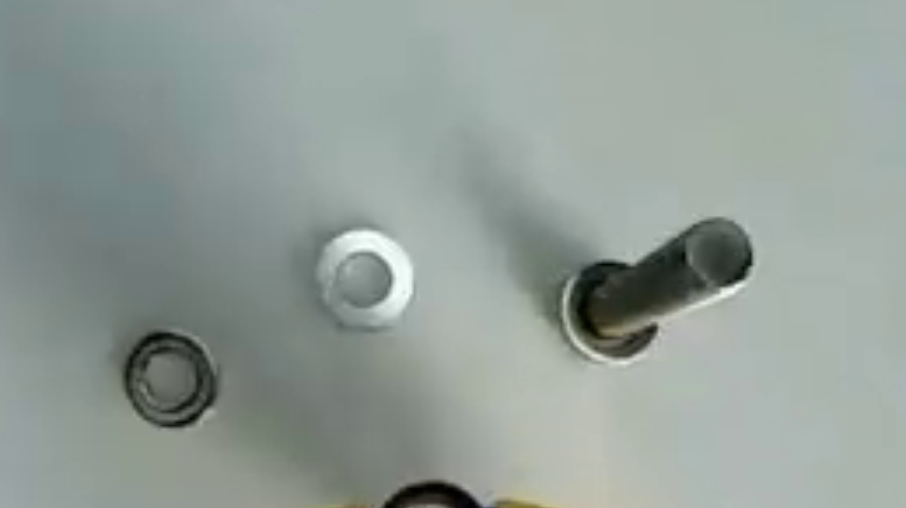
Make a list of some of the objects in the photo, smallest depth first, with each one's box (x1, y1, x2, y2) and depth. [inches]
silver metal bolt: [560, 217, 752, 361]; 4.7 in
silver metal washer: [315, 228, 416, 329]; 5.5 in

